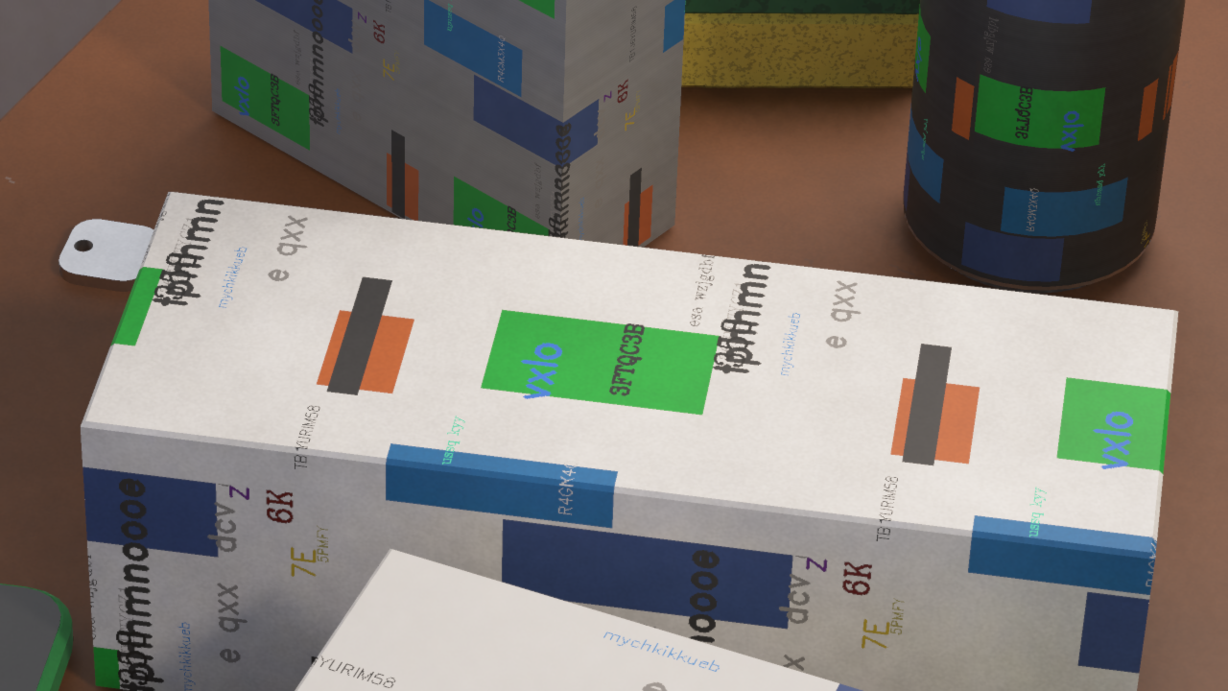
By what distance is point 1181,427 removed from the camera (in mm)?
921

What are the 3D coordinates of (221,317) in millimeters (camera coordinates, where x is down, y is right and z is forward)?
(-5, -71, 837)

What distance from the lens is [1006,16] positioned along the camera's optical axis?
907 millimetres

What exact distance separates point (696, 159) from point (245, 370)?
185mm

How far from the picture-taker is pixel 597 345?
0.834 meters

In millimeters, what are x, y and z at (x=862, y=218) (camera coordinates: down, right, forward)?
(-27, 52, 971)

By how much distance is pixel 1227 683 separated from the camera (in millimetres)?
865

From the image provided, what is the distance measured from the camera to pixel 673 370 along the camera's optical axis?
2.721ft

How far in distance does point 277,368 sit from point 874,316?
0.359 ft

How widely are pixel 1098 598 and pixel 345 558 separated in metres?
0.134

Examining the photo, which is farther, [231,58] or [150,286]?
[231,58]

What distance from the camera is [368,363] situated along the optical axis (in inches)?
32.62

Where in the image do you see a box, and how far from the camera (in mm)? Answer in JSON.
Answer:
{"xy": [616, 452], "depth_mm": 812}

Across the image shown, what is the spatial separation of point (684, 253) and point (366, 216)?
60 mm

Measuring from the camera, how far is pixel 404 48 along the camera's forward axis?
3.071ft

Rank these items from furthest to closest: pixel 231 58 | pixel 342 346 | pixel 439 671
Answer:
1. pixel 231 58
2. pixel 342 346
3. pixel 439 671

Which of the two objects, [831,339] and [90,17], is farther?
[90,17]

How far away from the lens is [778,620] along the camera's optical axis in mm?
818
